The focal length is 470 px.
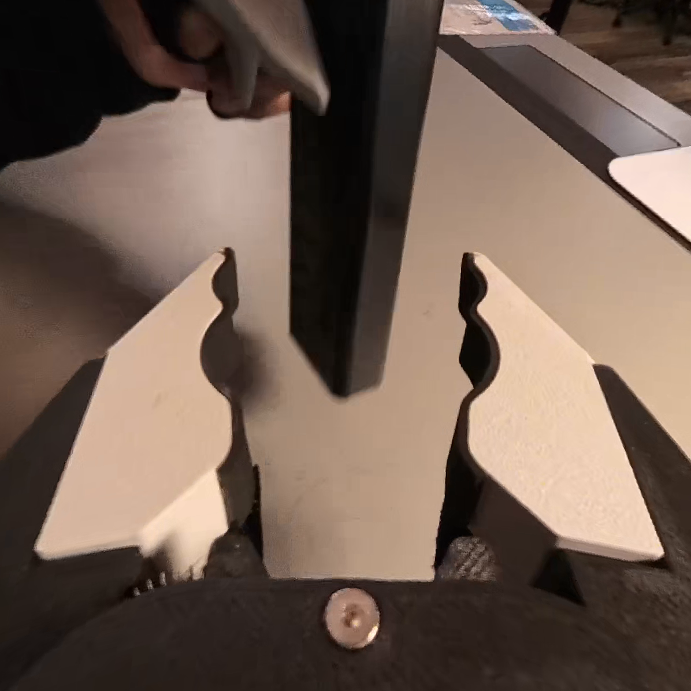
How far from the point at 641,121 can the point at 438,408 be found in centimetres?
42.8

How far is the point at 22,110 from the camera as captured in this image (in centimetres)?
24.5

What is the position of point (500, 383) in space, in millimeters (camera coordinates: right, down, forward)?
(29, 7, 89)

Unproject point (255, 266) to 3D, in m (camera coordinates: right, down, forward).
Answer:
(-0.057, -0.052, 0.293)

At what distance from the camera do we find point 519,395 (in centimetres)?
8.6

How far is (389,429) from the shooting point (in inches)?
9.24

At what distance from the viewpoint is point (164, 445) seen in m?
0.077

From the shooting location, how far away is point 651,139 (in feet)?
1.427

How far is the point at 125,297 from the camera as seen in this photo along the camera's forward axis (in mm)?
270

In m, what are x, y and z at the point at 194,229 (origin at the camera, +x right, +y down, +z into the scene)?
(-0.101, -0.080, 0.308)

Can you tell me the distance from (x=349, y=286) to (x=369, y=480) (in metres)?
0.107

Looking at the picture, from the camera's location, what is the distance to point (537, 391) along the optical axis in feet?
0.286

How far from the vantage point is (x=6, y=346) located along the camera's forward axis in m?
0.245

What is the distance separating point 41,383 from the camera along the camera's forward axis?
9.23 inches
